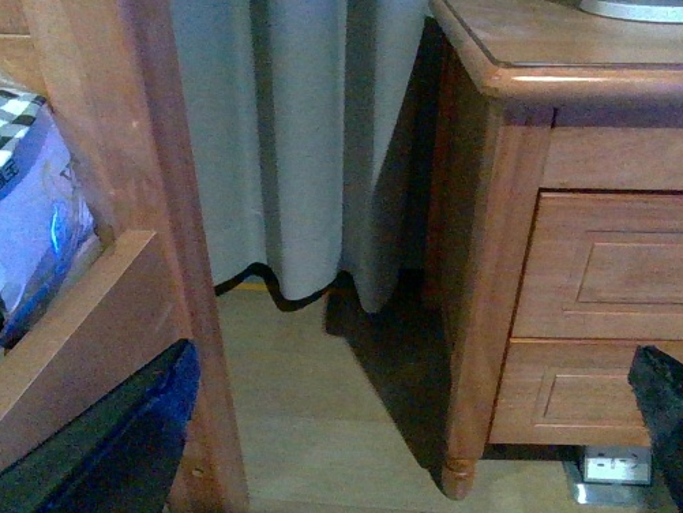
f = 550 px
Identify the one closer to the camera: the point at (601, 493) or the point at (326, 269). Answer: the point at (601, 493)
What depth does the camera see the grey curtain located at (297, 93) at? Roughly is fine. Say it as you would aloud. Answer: seventy-one centimetres
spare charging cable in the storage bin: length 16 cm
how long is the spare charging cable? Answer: 16 cm
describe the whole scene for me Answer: A wooden cabinet with panelled drawers stands on the right, and a wooden frame with a plastic-wrapped item behind it is on the left. Between them a light blue-grey curtain hangs down close to a pale floor. Dark gripper fingers show at the lower left and right edges, and a small silver and white object sits on the floor under the cabinet.
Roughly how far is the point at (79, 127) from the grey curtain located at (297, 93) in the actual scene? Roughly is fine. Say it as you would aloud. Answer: forty-two centimetres
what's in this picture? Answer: A light blue-grey curtain hangs behind a wooden cabinet with drawers, with part of a wooden frame on the left and dark gripper fingers at the lower edges.
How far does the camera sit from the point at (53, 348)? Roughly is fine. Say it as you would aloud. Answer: twenty-five centimetres
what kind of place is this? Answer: Indoors, a furnished room
